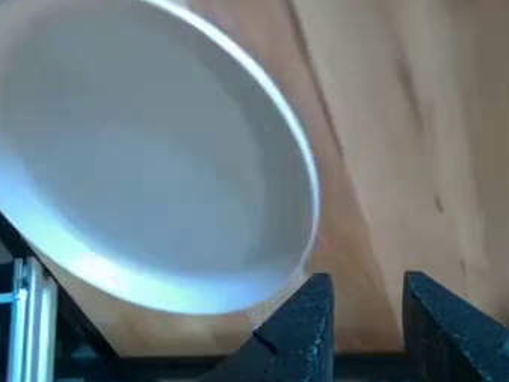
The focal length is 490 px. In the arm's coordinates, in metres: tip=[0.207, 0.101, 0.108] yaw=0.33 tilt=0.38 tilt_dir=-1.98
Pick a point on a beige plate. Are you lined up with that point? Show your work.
Beige plate: at (130, 165)
Going straight down, the gripper lands at: (423, 88)
Gap right in the picture ~ -0.149 m
Gap up in the picture ~ -0.057 m
Picture right, in the arm's axes = (cos(yaw), sin(yaw)) = (cos(0.33), sin(0.33)) = (0.946, 0.324)
Picture up, in the arm's axes = (-sin(yaw), cos(yaw)) = (-0.324, 0.946)
Move = gap right * picture right + gap up * picture up = -0.149 * (0.946, 0.324) + (-0.057) * (-0.324, 0.946) = (-0.122, -0.102) m
Goal = tip + move = (0.207, 0.101) + (-0.122, -0.102) = (0.085, -0.001) m
Length of the move = sqrt((-0.122)**2 + (-0.102)**2) = 0.159 m
Lined up (within 0.02 m)? 0.159 >= 0.02, so no
